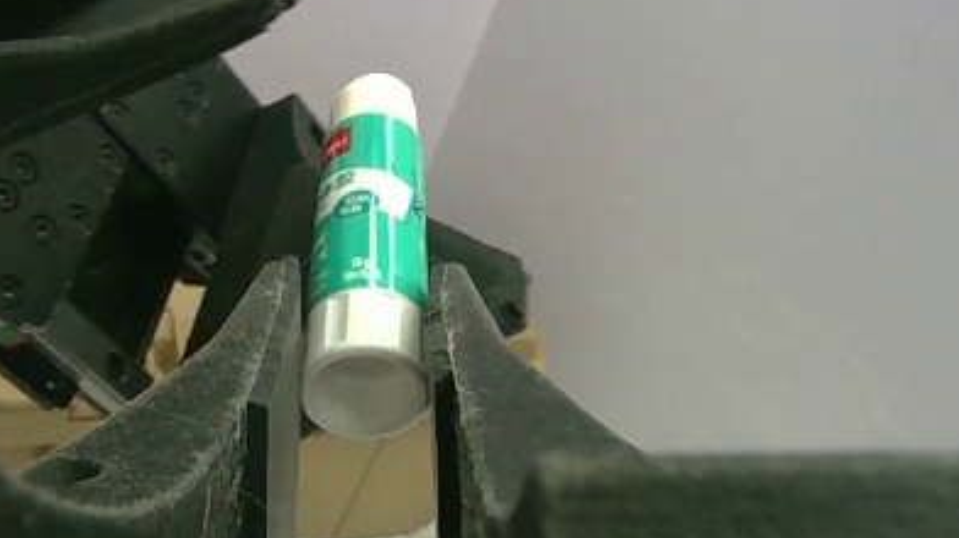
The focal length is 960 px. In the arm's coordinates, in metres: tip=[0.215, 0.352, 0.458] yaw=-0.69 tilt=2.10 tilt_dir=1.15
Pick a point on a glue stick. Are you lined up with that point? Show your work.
Glue stick: pixel (363, 390)
Going straight down, the gripper lands at: (378, 289)
Gap right in the picture: about 0.002 m
Gap up in the picture: about -0.015 m
Picture right, in the arm's axes = (cos(yaw), sin(yaw)) = (cos(-0.69), sin(-0.69)) = (0.771, -0.637)
Picture up, in the arm's axes = (-sin(yaw), cos(yaw)) = (0.637, 0.771)
Move = gap right * picture right + gap up * picture up = 0.002 * (0.771, -0.637) + (-0.015) * (0.637, 0.771) = (-0.008, -0.013) m
Goal = tip + move = (0.215, 0.352) + (-0.008, -0.013) = (0.207, 0.339) m
Distance to move = sqrt((-0.008)^2 + (-0.013)^2) = 0.015 m
Lined up (within 0.02 m)? 0.015 < 0.02, so yes
